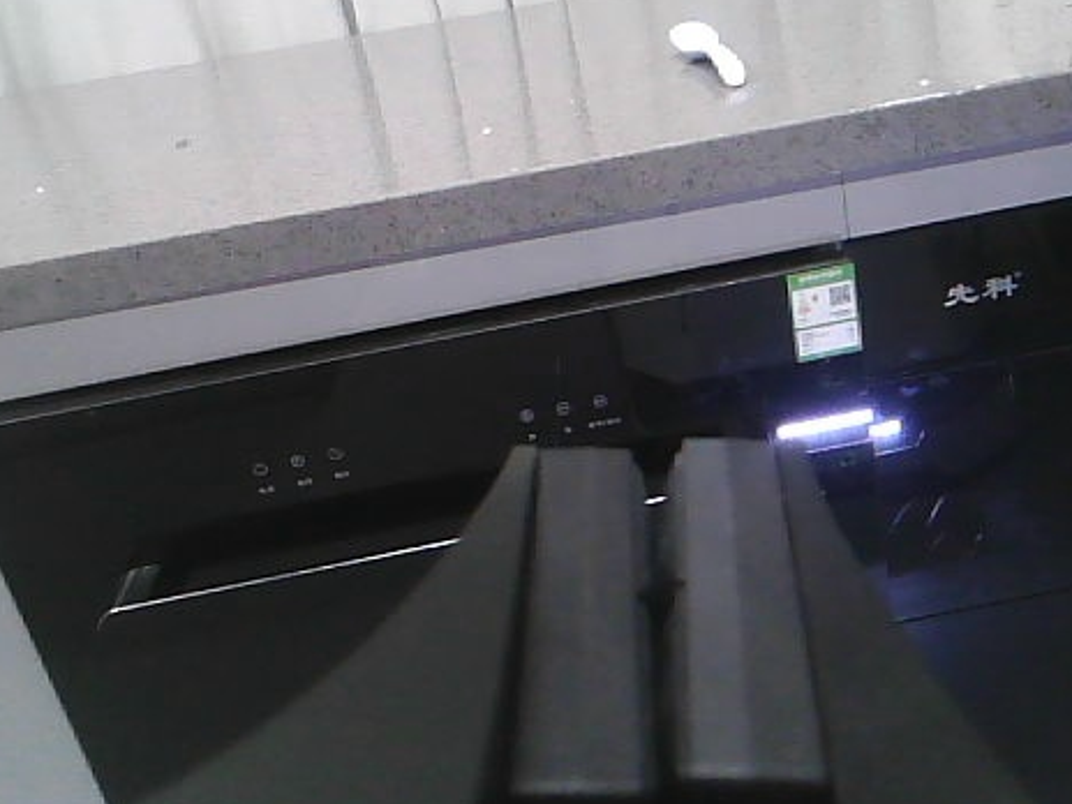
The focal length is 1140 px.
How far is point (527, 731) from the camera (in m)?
0.08
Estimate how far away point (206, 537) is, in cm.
76.3
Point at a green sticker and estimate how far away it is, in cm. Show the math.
Pixel: (823, 310)
Opposite edges: (790, 315), (857, 308)
Size in the image = √((857 − 790)² + (315 − 308)²) = 67 px
True size ≈ 4.5 cm
Distance from the camera = focal length × true size / size in the image = 1140 × 4.5 / 67 = 76.6 cm
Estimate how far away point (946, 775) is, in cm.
7.0
